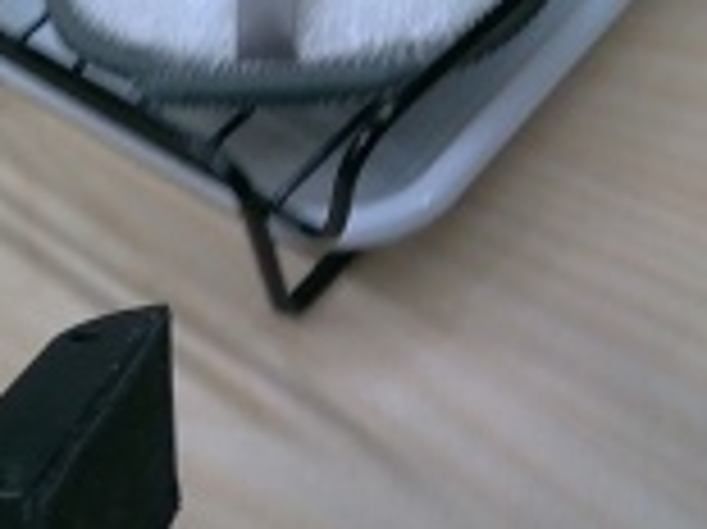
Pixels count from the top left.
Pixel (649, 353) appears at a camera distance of 178 mm.
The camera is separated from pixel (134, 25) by 181 mm.
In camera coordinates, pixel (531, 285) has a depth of 189 mm.
